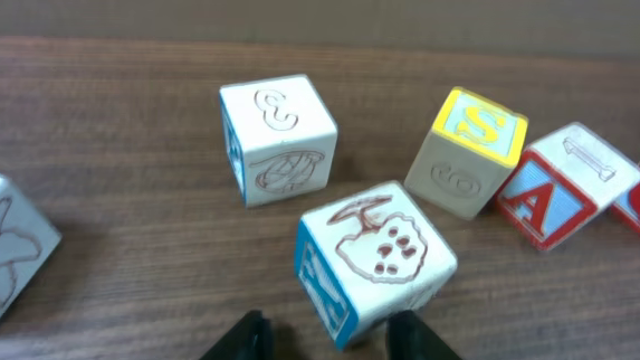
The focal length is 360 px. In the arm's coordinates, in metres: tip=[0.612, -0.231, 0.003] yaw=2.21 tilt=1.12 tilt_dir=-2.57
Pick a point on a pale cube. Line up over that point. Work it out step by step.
Pale cube: at (278, 121)
Spot straight below the gripper: (330, 330)
Gap right in the picture ≈ -0.020 m
Gap up in the picture ≈ 0.057 m
Picture right, in the arm's axes = (cos(yaw), sin(yaw)) = (cos(2.21), sin(2.21)) = (-0.597, 0.803)
Picture up, in the arm's axes = (-sin(yaw), cos(yaw)) = (-0.803, -0.597)
Move = gap right · picture right + gap up · picture up = -0.020 · (-0.597, 0.803) + 0.057 · (-0.803, -0.597) = (-0.034, -0.050) m
New position = tip + move = (0.612, -0.231) + (-0.034, -0.050) = (0.578, -0.281) m
Distance to move = √((-0.034)² + (-0.050)²) = 0.060 m
Lined up before moving (within 0.02 m)? 0.060 ≥ 0.02, so no
